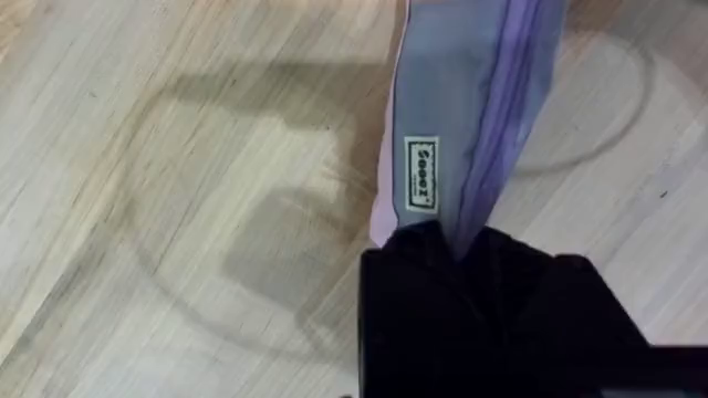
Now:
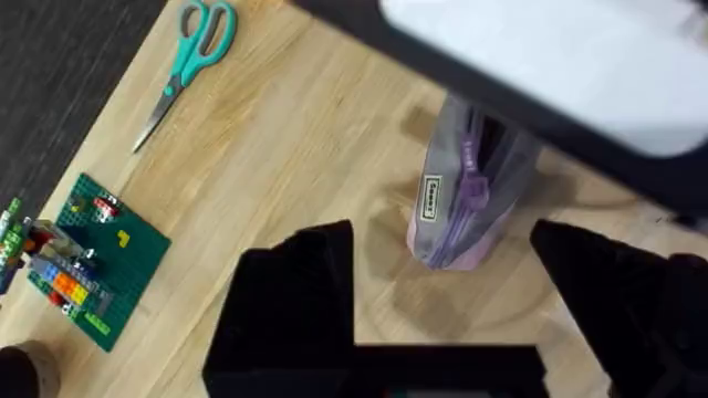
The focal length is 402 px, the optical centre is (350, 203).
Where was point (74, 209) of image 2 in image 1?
out of view
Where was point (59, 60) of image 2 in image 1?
out of view
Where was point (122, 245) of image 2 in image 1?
out of view
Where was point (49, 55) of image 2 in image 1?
out of view
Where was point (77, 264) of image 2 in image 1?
out of view
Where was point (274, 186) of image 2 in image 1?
[115, 144]
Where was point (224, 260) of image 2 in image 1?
[27, 276]
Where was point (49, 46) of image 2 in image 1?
out of view
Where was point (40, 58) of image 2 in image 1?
out of view
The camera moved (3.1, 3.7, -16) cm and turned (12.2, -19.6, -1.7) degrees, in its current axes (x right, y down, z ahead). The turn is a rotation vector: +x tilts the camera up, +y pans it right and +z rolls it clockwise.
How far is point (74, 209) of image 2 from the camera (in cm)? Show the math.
In image 1: out of view, so can't triangulate
Depth ≈ 50.8 cm
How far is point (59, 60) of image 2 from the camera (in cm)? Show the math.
In image 1: out of view, so can't triangulate
Depth ≈ 164.2 cm
